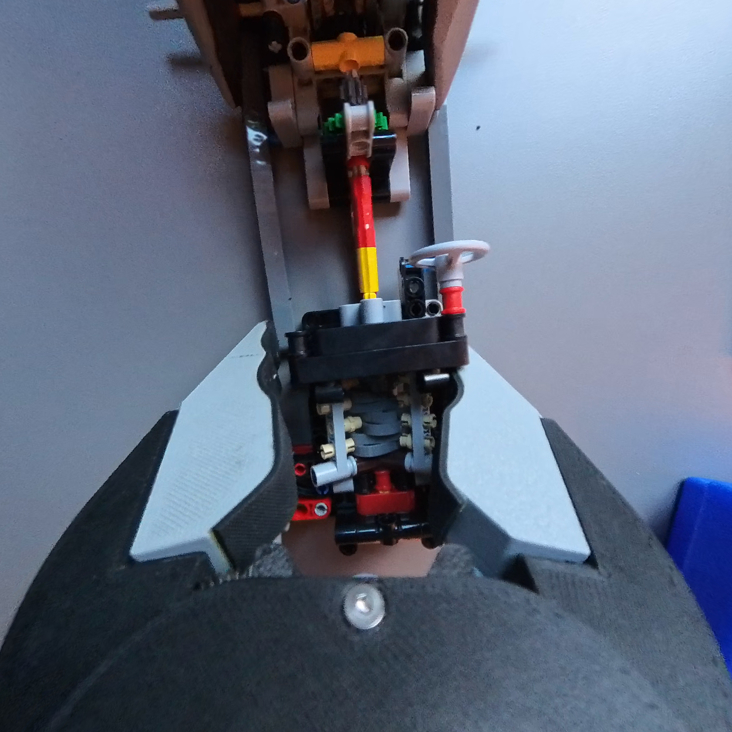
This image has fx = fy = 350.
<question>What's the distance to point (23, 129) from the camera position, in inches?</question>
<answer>5.3</answer>
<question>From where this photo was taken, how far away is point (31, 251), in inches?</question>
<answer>5.5</answer>
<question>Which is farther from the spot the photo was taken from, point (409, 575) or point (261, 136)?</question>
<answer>point (409, 575)</answer>
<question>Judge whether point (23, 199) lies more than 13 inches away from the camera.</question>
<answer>no</answer>
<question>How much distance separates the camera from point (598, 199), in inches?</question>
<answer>6.0</answer>
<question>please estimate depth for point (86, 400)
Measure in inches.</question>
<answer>5.9</answer>
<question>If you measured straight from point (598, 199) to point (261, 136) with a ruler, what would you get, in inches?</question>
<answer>5.6</answer>
